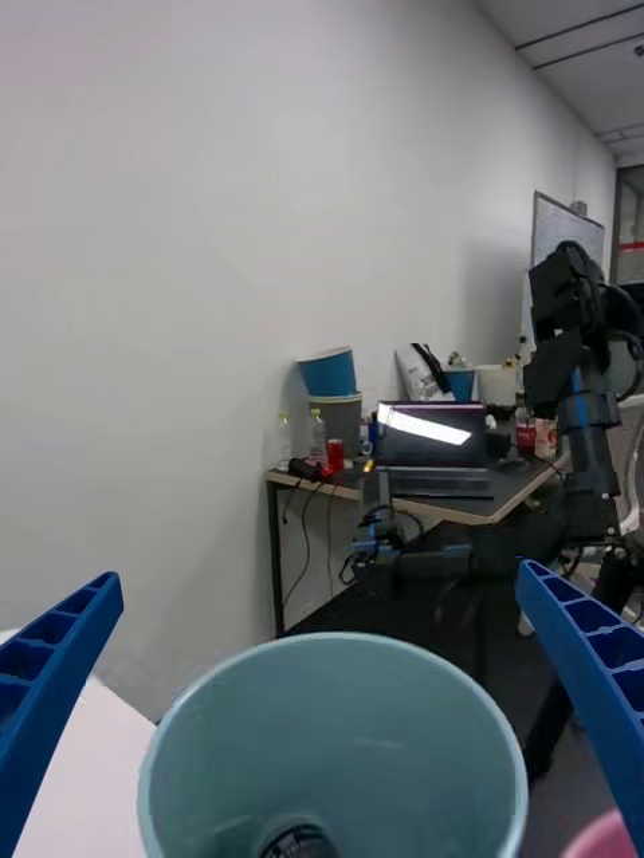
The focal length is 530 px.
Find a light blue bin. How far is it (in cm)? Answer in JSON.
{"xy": [333, 751], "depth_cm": 31.3}
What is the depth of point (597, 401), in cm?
43.2
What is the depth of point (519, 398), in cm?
257.2
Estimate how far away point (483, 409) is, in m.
1.73
